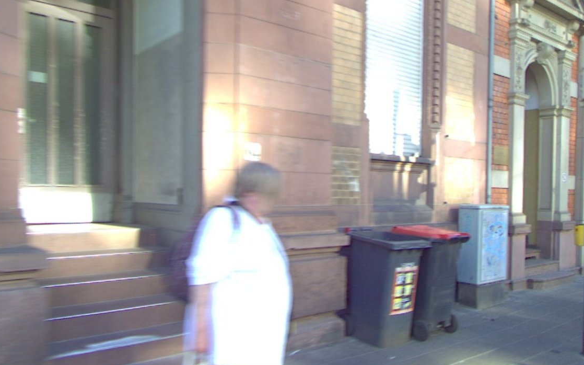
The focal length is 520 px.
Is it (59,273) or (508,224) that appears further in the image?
(508,224)

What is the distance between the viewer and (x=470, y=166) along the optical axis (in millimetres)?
7253

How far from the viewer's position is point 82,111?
5.52 meters

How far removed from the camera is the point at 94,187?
561 cm

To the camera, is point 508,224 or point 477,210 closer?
point 477,210

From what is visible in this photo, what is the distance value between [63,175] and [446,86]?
480 cm

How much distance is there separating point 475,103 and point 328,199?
3.08 metres

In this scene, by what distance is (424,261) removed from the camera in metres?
5.20

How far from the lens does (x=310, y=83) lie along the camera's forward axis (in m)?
4.86

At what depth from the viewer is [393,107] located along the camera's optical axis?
21.4 feet

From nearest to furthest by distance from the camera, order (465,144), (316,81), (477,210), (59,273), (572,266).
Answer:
(59,273)
(316,81)
(477,210)
(465,144)
(572,266)

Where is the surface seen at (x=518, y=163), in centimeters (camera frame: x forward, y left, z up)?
(802, -343, 27)

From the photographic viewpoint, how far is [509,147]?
797cm

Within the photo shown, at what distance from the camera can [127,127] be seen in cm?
562

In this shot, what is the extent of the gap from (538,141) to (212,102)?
23.3 feet

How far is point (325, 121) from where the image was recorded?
5008 millimetres

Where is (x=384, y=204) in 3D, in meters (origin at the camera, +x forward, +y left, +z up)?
(6.09, -1.08, -0.25)

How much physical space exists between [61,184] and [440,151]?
4.57 m

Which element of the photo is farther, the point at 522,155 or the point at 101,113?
the point at 522,155

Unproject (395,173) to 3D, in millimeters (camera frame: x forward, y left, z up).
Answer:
(6420, -1269, 106)

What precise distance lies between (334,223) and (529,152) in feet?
19.5

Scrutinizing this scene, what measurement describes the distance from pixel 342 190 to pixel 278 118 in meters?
1.34

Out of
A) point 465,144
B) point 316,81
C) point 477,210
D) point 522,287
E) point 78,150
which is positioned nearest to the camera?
point 316,81
